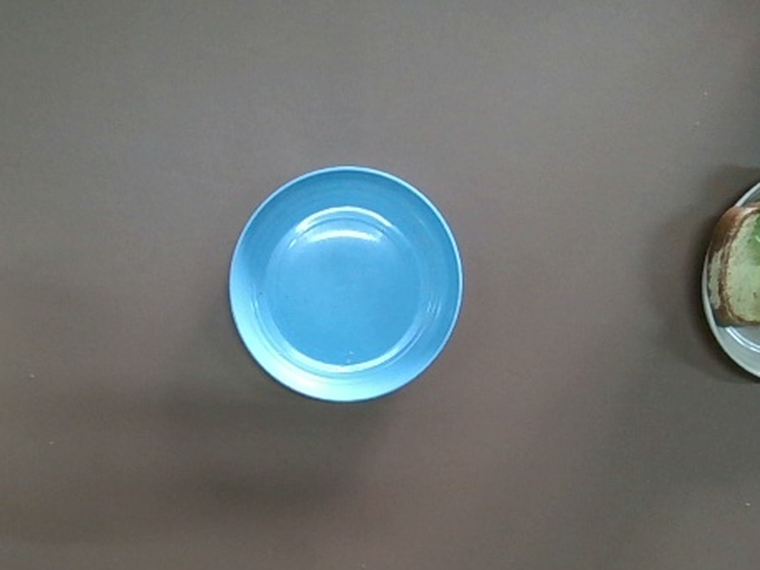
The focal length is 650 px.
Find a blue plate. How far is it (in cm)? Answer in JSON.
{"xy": [345, 276], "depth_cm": 56.5}
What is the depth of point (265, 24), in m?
0.529
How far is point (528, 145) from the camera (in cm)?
55.7
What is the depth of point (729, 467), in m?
0.622
